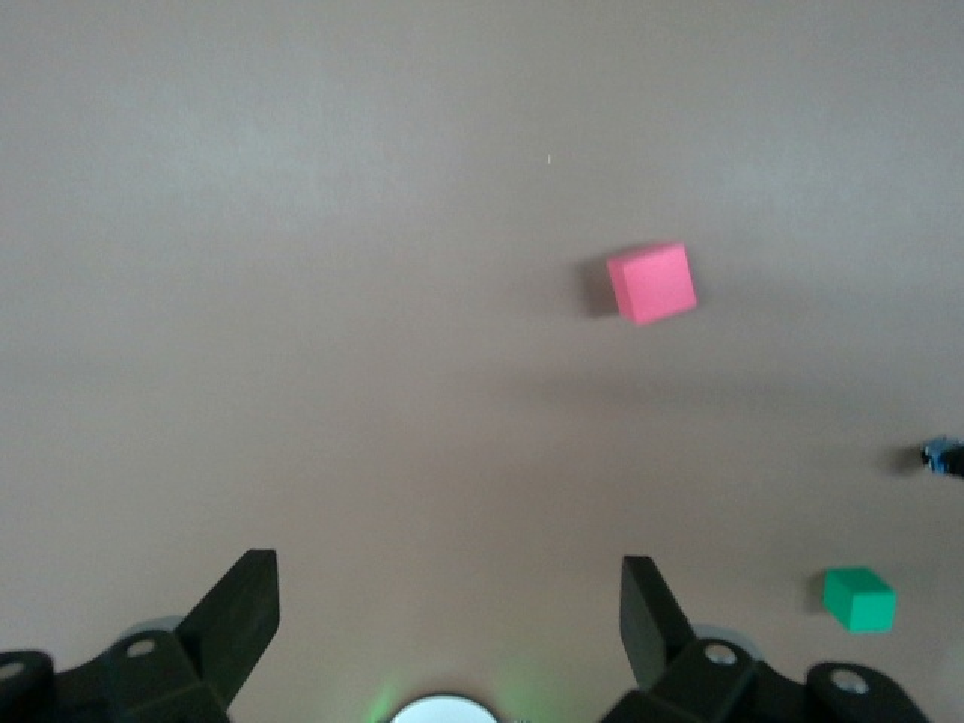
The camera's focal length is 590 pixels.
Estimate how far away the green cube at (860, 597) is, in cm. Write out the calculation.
True size ≈ 7.0 cm
Edges: (860, 568), (860, 631)
Size in the image = 631 − 568 = 63 px
Distance from the camera = focal length × true size ÷ size in the image = 590 × 7.0 ÷ 63 = 65.6 cm
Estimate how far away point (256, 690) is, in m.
0.707
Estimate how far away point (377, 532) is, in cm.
65.9
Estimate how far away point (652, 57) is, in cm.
54.5
